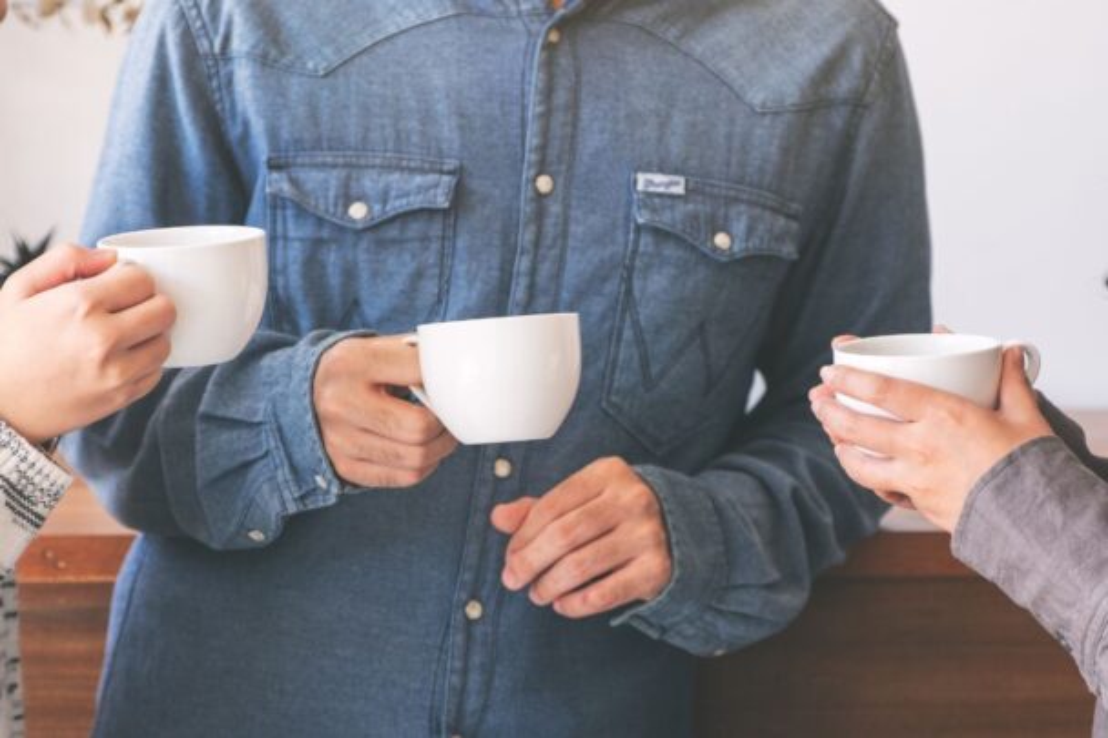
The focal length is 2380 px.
the white coffee cup @ (935, 363) or pixel (370, 256) farther away	Pixel (370, 256).
measured depth of pixel (740, 208)	1.7 m.
pixel (773, 172) depth estimate	1.7 m.
pixel (651, 297) camera range	1.7 m.
